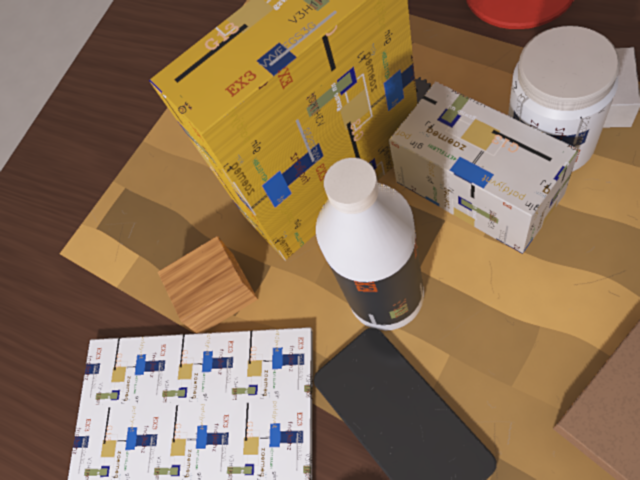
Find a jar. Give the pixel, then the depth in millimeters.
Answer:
(566, 86), 450 millimeters

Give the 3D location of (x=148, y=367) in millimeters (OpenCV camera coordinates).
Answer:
(-148, 110, 534)

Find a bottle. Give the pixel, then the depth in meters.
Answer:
(370,245), 0.380 meters

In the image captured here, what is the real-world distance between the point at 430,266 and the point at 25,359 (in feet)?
1.25

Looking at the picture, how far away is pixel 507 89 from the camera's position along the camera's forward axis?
58.7cm

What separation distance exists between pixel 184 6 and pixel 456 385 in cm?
52.5

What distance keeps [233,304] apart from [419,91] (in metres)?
0.27

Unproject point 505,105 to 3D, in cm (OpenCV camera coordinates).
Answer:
(17.4, -12.6, 58.0)

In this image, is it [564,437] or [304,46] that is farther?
[564,437]

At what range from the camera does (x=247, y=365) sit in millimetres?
517

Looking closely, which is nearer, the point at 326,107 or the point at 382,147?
the point at 326,107

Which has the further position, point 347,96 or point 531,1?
point 531,1

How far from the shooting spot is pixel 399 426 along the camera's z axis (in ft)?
1.55

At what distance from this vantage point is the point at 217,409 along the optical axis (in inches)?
19.95

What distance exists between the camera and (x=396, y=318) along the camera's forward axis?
1.607ft

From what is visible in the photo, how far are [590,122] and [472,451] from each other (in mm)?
262

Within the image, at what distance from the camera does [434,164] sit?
0.49 metres

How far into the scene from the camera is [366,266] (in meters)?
0.39

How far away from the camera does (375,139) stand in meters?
0.52
